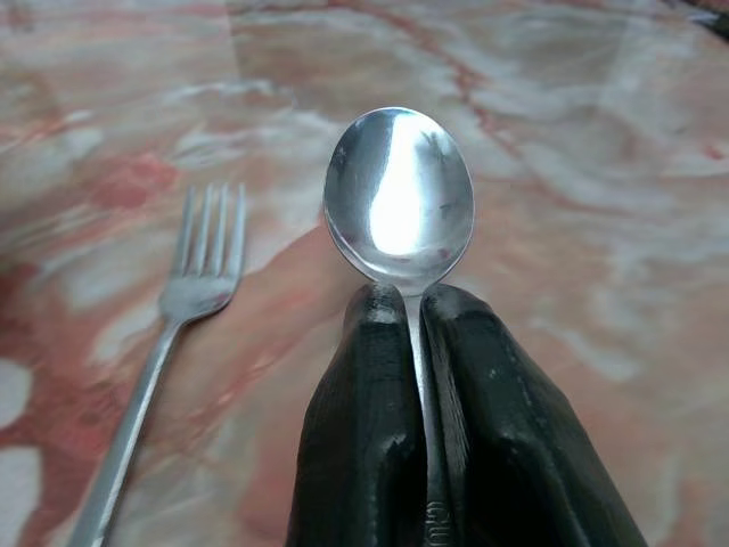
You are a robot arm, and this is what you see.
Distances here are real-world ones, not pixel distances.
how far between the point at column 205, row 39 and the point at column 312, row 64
Roughly 10.7 cm.
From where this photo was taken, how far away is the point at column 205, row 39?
Roughly 36.0 cm.
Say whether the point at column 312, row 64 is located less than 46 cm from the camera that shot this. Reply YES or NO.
YES.
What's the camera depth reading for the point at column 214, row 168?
Roughly 21.5 cm.
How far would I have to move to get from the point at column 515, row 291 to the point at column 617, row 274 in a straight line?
Roughly 4.0 cm.
